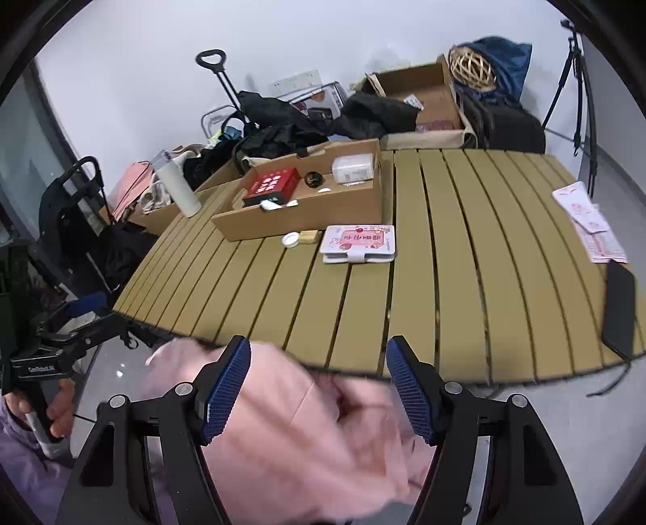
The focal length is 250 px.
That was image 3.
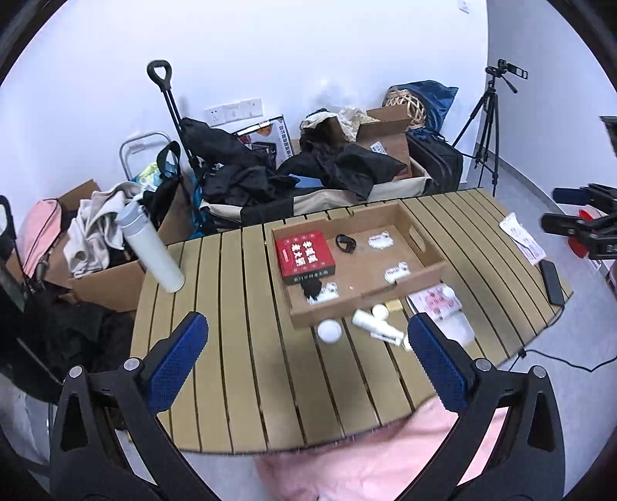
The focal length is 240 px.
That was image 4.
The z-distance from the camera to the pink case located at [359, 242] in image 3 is 0.338 meters.
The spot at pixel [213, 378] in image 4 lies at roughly 0.345 meters from the camera.
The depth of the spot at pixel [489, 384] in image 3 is 0.186 meters.
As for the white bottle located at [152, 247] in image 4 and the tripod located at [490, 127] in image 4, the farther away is the tripod.
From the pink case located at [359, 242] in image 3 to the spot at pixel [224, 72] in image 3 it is 0.958 meters.
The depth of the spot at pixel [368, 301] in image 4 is 0.398 meters.
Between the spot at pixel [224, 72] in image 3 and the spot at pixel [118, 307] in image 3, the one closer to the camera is the spot at pixel [118, 307] in image 3.
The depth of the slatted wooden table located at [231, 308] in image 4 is 0.447 meters.
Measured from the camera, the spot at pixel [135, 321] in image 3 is 0.439 meters away.
